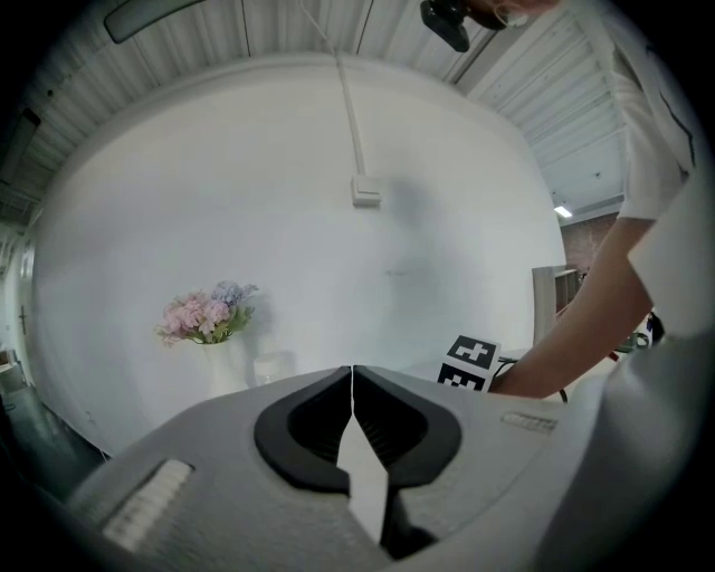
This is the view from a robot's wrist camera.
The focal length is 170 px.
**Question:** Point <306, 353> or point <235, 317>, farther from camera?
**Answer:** point <306, 353>

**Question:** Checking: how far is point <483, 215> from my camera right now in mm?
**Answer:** 628 mm

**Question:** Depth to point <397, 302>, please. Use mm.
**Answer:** 511 mm

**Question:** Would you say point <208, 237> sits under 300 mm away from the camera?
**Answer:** no

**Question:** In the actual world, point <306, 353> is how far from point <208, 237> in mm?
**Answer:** 454 mm

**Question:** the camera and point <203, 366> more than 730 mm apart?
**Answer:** no

